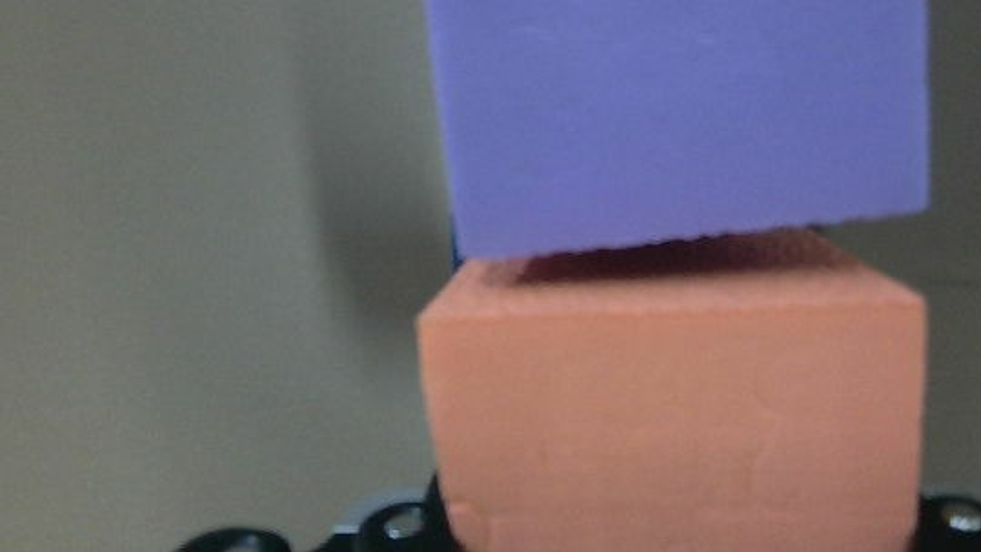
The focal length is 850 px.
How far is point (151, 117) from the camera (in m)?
0.17
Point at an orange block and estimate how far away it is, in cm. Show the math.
Location: (677, 429)
Edges: (437, 450), (918, 450)
Size in pixels = 918 − 437 = 481 px
True size ≈ 5.6 cm
Distance = focal length × true size / size in pixels = 850 × 5.6 / 481 = 9.9 cm
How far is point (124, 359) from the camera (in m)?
0.18
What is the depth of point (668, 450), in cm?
9.8
